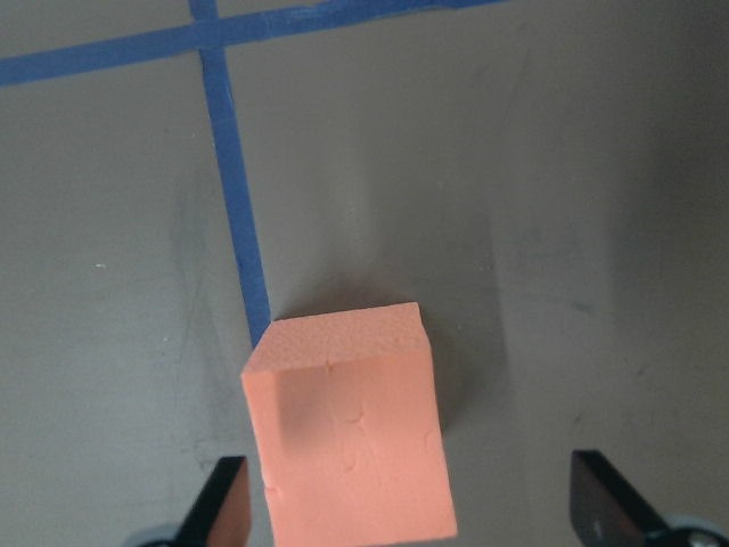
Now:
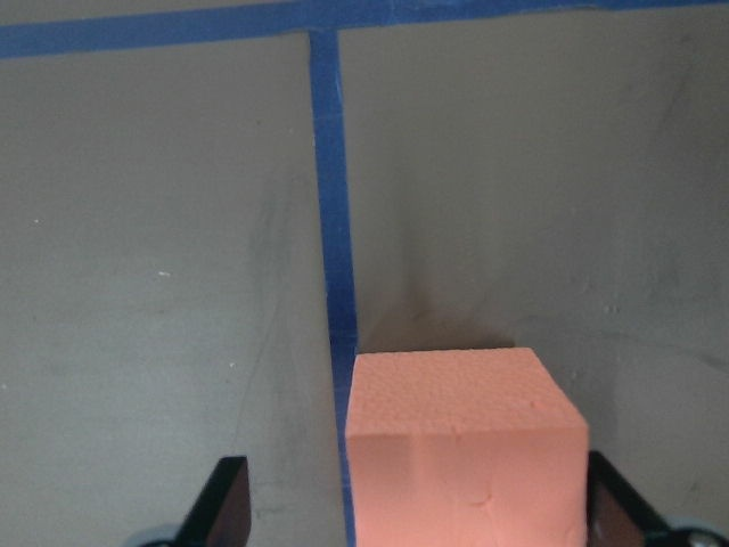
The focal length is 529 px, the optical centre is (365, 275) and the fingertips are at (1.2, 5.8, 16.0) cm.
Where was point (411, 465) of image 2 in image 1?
[295, 395]
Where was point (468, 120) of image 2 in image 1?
[343, 113]
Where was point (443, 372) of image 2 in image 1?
[338, 325]
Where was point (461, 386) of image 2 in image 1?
[347, 334]
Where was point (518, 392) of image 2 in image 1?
[389, 332]
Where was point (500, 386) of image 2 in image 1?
[377, 330]
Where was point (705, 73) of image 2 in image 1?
[543, 55]
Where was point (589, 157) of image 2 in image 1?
[450, 137]
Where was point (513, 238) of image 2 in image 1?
[392, 213]
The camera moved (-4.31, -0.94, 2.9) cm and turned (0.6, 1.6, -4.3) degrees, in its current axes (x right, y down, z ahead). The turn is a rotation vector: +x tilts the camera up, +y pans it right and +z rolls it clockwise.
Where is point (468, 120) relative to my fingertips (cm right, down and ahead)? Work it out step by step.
Match in image 1: (343, 113)
Lens distortion: small
Corrected for the turn = (343, 113) rotated by (-0.6, -1.6, 4.3) degrees = (340, 117)
Disparity in x = 340 - 468 = -128 px
Pixels from centre = 340 - 365 = -25 px
Depth = (focal length * move right - pixels from centre * move ahead) / disparity = (529 * (-4.31) - (-25) * 2.9) / (-128) = (-2279.99 - (-72.5)) / (-128) = -2207.49 / (-128) = 17.2 cm
Right of the camera = (x - centre x) * depth / focal length = (468 - 365) * 17.2 / 529 = 3.3 cm
Down from the camera = (y - centre y) * depth / focal length = (120 - 275) * 17.2 / 529 = -5.0 cm
From the fingertips = (right, down, depth) - fingertips = (3.3, -5.0, 17.2) - (1.2, 5.8, 16.0) = (2.1, -10.8, 1.2) cm
Would closing now pinch that exact spot? no
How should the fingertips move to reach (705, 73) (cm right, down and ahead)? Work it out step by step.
Match in image 1: (543, 55)
Lens distortion: small
Corrected for the turn = (543, 55) rotated by (-0.6, -1.6, 4.3) degrees = (542, 77)
Disparity in x = 542 - 705 = -163 px
Pixels from centre = 542 - 365 = 177 px
Depth = (focal length * move right - pixels from centre * move ahead) / disparity = (529 * (-4.31) - 177 * 2.9) / (-163) = (-2279.99 - 513.3) / (-163) = -2793.29 / (-163) = 17.1 cm
Right of the camera = (x - centre x) * depth / focal length = (705 - 365) * 17.1 / 529 = 11.0 cm
Down from the camera = (y - centre y) * depth / focal length = (73 - 275) * 17.1 / 529 = -6.5 cm
From the fingertips = (right, down, depth) - fingertips = (11.0, -6.5, 17.1) - (1.2, 5.8, 16.0) = (9.8, -12.3, 1.1) cm
Would closing now pinch that exact spot? no
